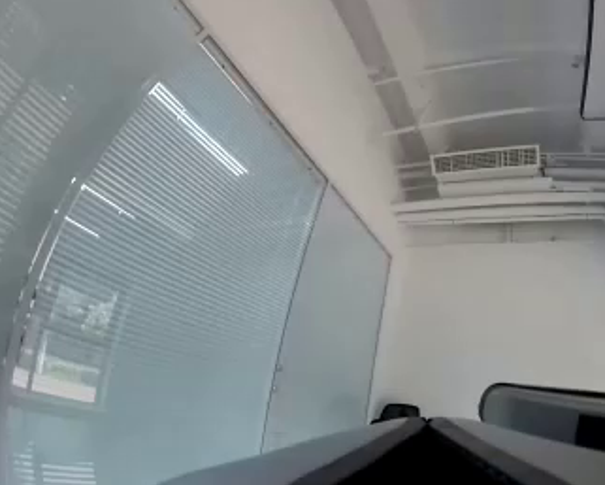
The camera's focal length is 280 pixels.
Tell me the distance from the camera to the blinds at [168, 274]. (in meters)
1.24
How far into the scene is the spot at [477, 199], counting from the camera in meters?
2.31
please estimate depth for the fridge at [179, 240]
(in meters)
No fridge visible
